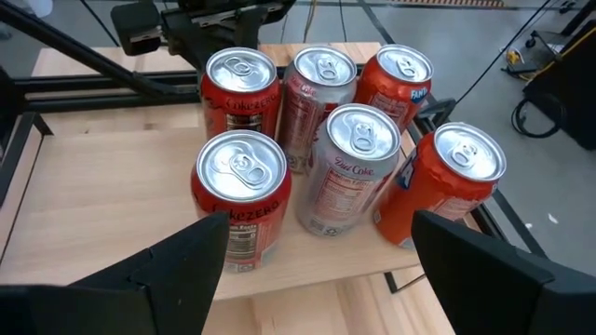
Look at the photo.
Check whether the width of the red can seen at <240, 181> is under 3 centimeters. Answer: no
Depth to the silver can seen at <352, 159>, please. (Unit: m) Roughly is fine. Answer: around 0.20 meters
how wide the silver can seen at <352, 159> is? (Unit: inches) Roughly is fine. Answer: around 2 inches
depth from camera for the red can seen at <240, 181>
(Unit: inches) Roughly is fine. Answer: around 7 inches
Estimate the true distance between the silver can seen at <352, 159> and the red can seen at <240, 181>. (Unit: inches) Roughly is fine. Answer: around 3 inches
